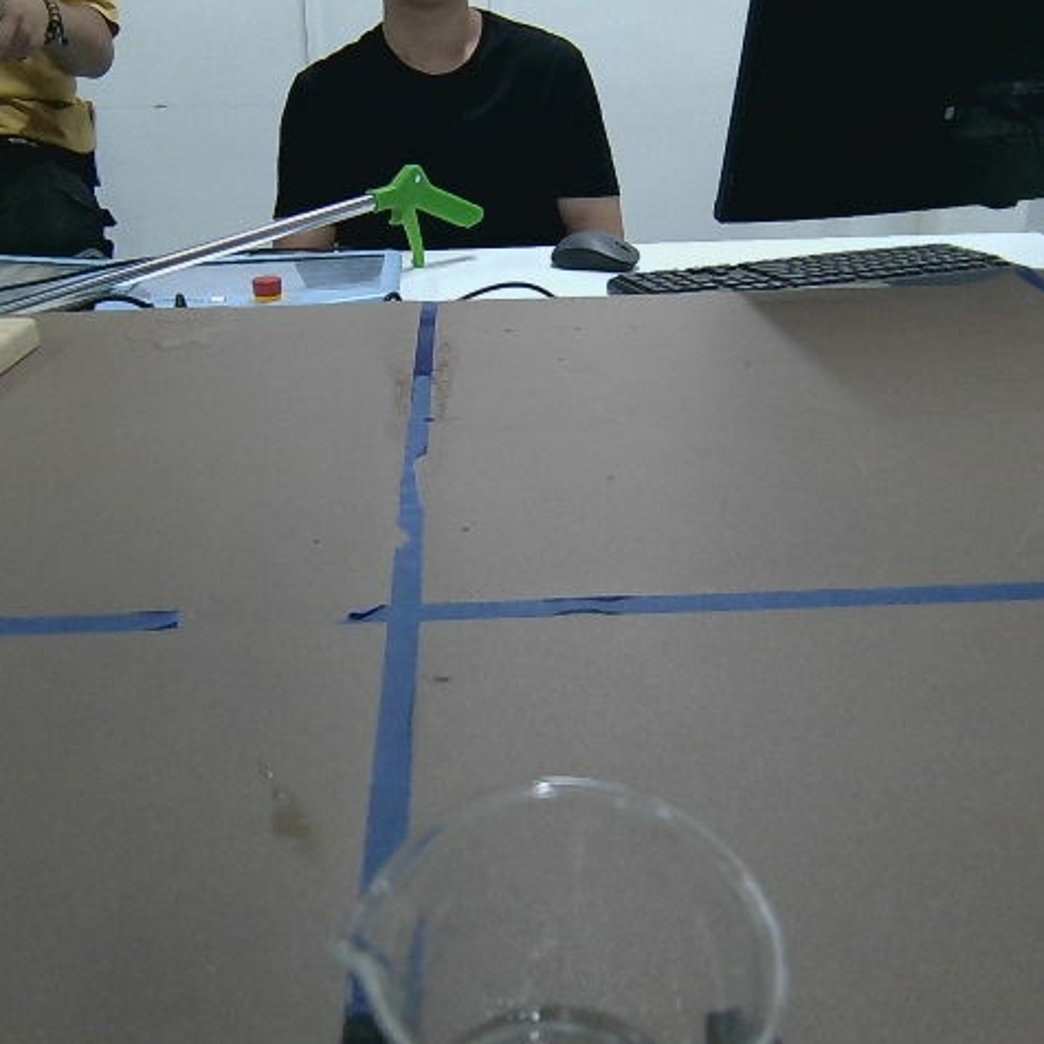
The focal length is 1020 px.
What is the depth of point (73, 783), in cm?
25.5
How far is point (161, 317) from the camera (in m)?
0.66
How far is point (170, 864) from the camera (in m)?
0.23
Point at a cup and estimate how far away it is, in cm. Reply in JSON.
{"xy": [565, 911], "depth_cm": 23.5}
